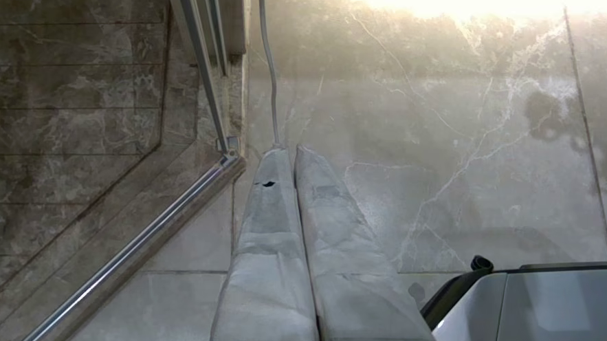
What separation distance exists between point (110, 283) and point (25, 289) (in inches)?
4.45

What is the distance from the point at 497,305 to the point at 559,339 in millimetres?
58

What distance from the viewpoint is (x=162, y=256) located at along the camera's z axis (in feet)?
1.93

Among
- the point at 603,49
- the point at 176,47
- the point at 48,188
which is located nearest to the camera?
the point at 48,188

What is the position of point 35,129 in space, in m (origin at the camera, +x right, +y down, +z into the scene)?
(-0.381, -0.059, 0.594)

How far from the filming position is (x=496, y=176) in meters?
0.67

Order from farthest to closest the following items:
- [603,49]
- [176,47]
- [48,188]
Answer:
[603,49]
[176,47]
[48,188]

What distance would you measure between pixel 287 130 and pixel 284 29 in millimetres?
164

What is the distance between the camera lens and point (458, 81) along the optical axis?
2.302 ft

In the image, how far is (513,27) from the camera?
0.73m

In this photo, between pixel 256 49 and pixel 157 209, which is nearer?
pixel 157 209

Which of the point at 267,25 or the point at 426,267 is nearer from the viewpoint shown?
the point at 426,267

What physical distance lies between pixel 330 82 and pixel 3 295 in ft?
1.77

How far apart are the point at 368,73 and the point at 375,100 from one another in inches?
1.73

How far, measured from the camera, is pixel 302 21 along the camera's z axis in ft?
2.31

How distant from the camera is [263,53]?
2.246 feet

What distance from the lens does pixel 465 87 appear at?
2.296ft

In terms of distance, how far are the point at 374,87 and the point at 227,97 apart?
0.22 meters

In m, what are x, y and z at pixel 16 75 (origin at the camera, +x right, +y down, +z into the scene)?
(-0.423, -0.140, 0.614)

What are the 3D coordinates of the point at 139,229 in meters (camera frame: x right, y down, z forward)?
(-0.219, 0.077, 0.567)

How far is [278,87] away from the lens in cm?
67.4

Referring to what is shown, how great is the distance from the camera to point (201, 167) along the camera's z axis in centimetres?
59.9

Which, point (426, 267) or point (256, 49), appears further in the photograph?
point (256, 49)
